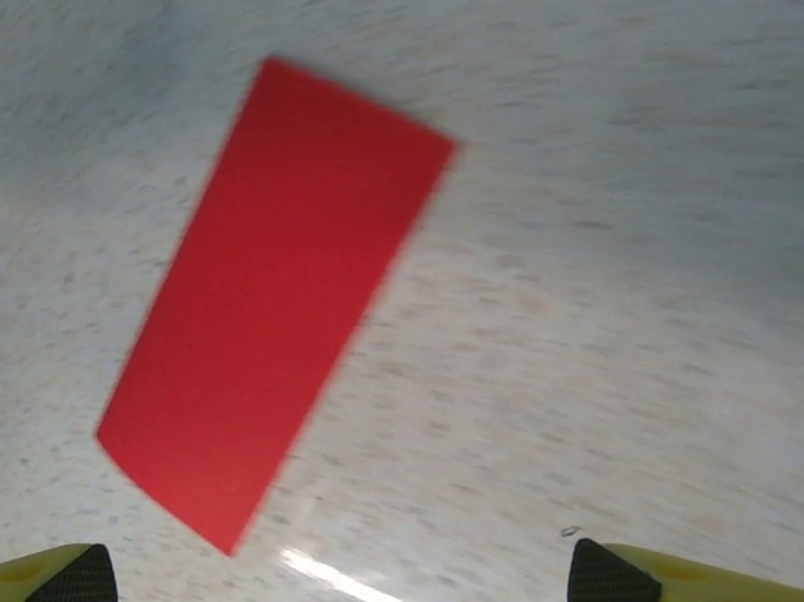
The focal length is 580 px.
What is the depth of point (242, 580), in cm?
24.6
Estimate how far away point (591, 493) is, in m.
0.18
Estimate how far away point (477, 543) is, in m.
0.20
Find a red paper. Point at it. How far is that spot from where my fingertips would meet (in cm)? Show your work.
Where the fingertips would meet: at (343, 573), depth ~ 9.3 cm
Red paper: at (324, 177), depth ~ 22.7 cm
Forward = object depth - fingertip depth = 22.7 - 9.3 = 13.4 cm
Right of the fingertips ~ -0.5 cm
Down from the fingertips ~ -10.6 cm
Straight-line distance = sqrt(forward**2 + right**2 + down**2) = sqrt(13.4**2 + (-0.5)**2 + (-10.6)**2) = 17.1 cm
